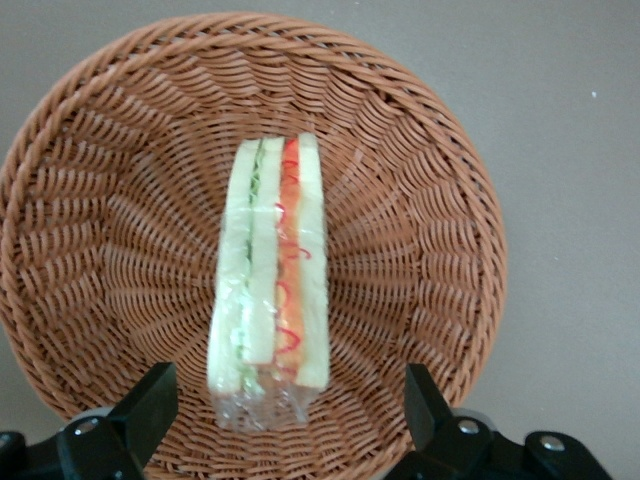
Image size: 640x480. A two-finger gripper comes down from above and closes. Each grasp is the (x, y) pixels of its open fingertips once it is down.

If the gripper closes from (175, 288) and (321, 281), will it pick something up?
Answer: No

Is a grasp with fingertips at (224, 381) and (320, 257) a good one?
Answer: No

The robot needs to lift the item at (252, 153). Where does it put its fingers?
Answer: [[193, 341], [350, 301]]

